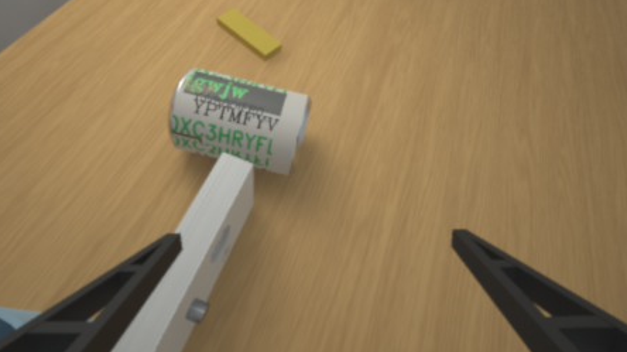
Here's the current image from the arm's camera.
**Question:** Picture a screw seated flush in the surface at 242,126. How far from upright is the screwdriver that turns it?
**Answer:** 38 deg

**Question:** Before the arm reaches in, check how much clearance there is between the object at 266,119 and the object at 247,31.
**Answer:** 8 centimeters

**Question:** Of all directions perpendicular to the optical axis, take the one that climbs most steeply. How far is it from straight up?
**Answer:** 63 deg

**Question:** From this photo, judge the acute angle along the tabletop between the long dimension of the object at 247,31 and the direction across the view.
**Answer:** 40 deg

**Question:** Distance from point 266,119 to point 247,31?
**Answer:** 18 centimeters

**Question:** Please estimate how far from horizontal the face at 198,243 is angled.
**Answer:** 0 deg

